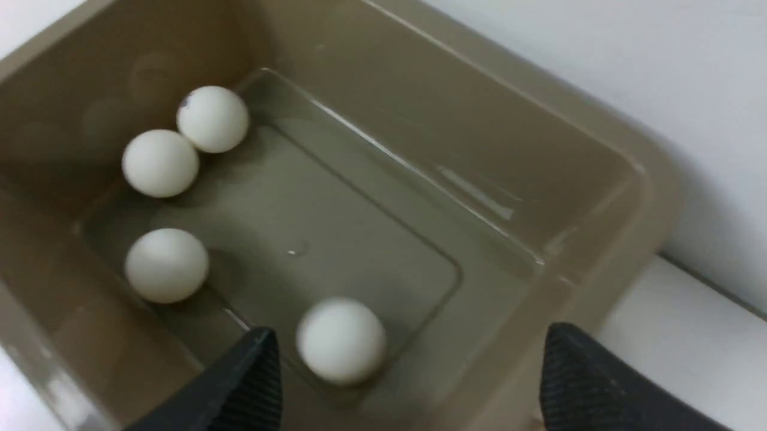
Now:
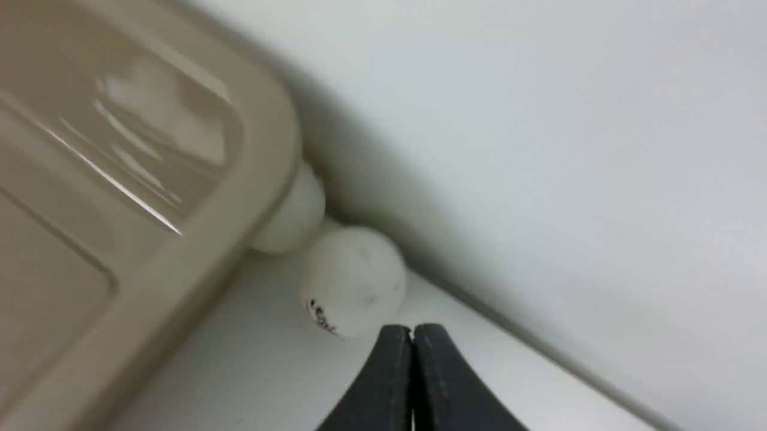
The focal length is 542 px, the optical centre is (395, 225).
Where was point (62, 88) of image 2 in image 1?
[406, 125]
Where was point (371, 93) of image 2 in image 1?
[699, 145]
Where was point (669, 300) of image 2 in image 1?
out of view
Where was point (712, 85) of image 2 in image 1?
out of view
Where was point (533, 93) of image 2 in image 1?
out of view
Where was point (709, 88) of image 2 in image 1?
out of view
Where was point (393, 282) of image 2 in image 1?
[662, 277]
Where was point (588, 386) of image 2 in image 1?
out of view
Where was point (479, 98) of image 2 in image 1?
out of view
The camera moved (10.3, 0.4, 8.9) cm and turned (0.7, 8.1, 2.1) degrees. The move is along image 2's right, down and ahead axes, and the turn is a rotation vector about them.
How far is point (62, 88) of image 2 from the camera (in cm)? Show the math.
Same point in image 1: (406, 125)
Lens distortion: small
Without the rotation = (406, 125) rotated by (-0.7, -8.1, -2.1) degrees = (326, 132)
Parallax in x = 326 - 62 = 264 px
Pixels from centre = 326 - 395 = -69 px
Depth = (focal length * move right - pixels from centre * move ahead) / parallax = (542 * 10.3 - (-69) * 8.9) / 264 = (5582.6 - (-614.1)) / 264 = 6196.7 / 264 = 23.5 cm
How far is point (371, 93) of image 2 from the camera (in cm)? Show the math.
Same point in image 1: (699, 145)
Lens distortion: small
Without the rotation = (699, 145) rotated by (-0.7, -8.1, -2.1) degrees = (602, 148)
Parallax in x = 602 - 371 = 231 px
Pixels from centre = 602 - 395 = 207 px
Depth = (focal length * move right - pixels from centre * move ahead) / parallax = (542 * 10.3 - 207 * 8.9) / 231 = (5582.6 - 1842.3) / 231 = 3740.3 / 231 = 16.2 cm
